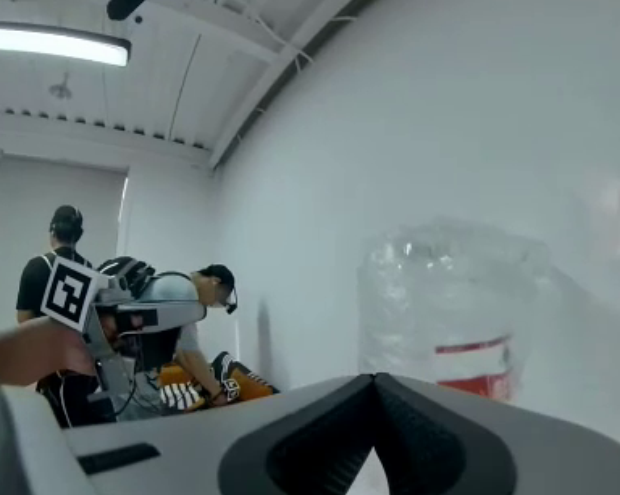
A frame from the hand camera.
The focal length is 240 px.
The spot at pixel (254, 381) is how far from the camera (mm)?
Roughly 1288 mm.
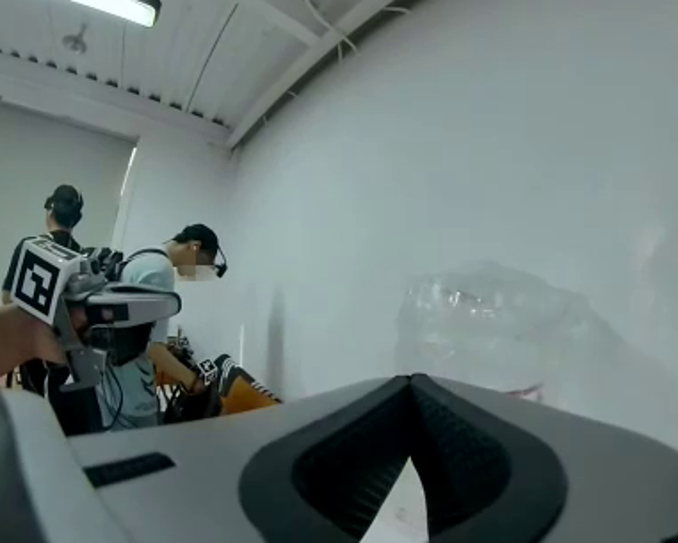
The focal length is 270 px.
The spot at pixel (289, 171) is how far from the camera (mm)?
Roughly 1620 mm.
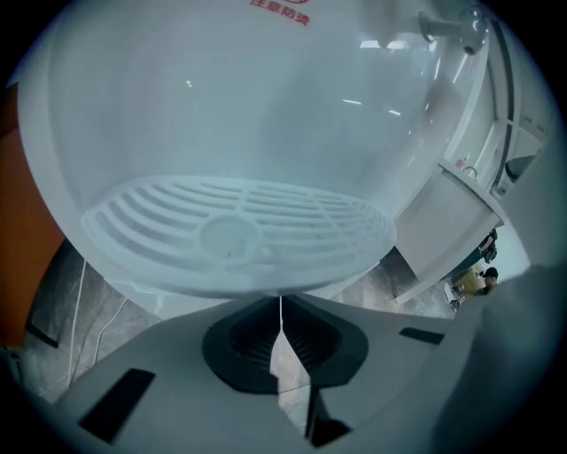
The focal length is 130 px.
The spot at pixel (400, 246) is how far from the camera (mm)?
Roughly 694 mm.
